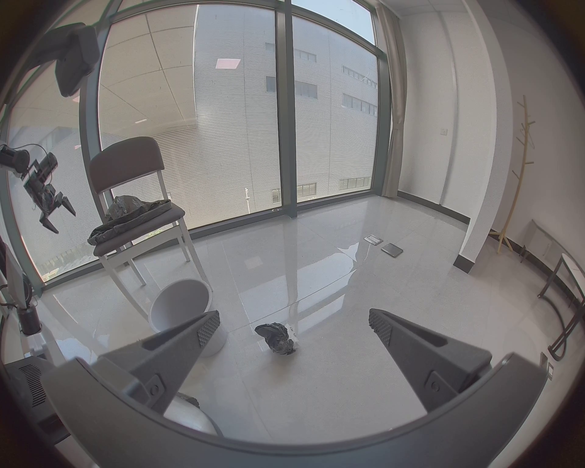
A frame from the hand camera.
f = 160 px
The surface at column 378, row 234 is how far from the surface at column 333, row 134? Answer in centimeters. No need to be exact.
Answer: Looks like 116 cm.
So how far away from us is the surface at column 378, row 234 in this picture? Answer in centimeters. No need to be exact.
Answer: The camera is 119 cm from the surface at column 378, row 234.
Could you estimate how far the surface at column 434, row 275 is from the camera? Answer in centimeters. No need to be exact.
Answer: It's about 75 cm away.
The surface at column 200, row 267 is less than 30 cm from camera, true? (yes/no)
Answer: No.
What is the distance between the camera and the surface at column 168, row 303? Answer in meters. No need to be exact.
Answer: 0.45 m or so.
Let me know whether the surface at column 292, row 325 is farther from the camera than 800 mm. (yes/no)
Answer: No.
